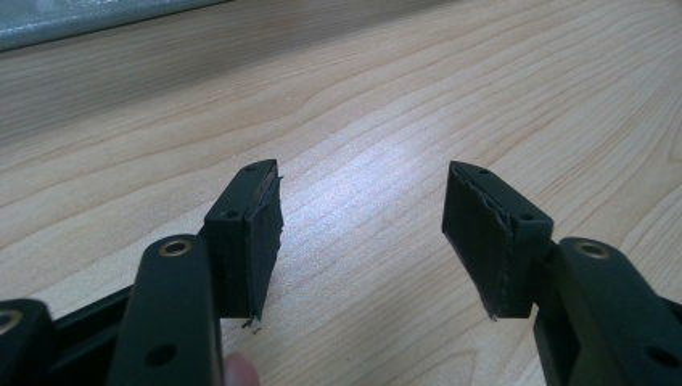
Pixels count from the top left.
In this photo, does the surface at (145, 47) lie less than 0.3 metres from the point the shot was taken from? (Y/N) Y
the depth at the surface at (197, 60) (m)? approximately 0.159 metres
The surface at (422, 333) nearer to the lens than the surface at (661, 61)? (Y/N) Y
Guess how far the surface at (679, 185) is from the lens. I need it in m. approximately 0.195 metres
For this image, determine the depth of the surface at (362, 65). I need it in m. approximately 0.182 metres
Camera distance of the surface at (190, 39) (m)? approximately 0.164 metres
